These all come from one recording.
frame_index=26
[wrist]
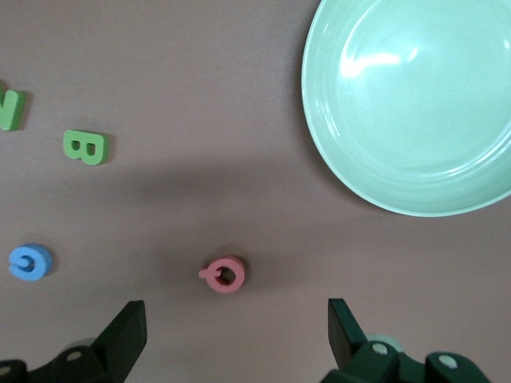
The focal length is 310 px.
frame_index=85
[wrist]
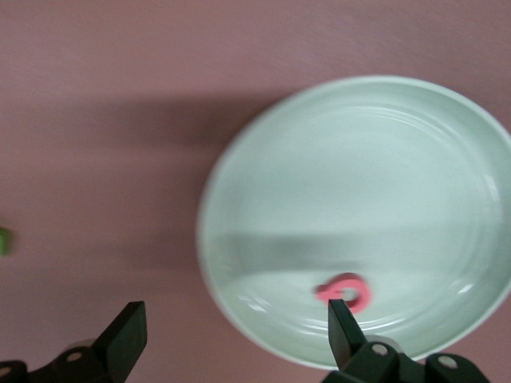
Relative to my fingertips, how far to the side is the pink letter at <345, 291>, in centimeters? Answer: 7.4 cm right
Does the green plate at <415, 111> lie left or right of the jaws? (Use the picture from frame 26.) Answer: right
